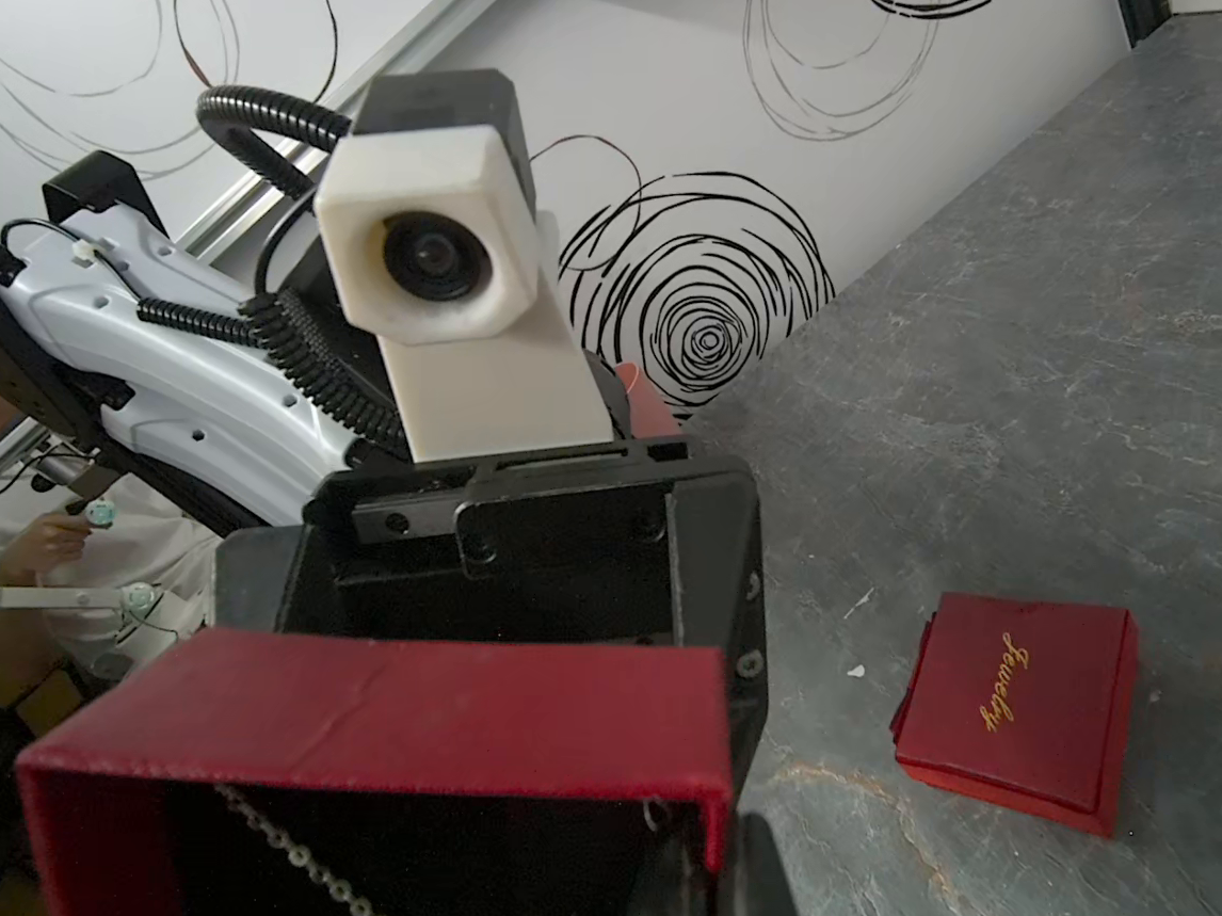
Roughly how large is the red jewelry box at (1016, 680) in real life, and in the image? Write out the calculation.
True size ≈ 8.4 cm
Edges: (999, 804), (1027, 602)
Size in pixels = sqrt((1027 - 999)^2 + (804 - 602)^2) = 204 px
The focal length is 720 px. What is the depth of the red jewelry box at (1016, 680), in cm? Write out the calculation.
Distance = focal length * true size / size in pixels = 720 * 8.4 / 204 = 29.6 cm
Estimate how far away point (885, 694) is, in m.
0.390
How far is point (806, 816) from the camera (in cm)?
37.1
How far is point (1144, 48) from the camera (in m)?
0.673
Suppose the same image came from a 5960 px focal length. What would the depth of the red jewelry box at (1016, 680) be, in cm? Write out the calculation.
Distance = focal length * true size / size in pixels = 5960 * 8.4 / 204 = 245.4 cm
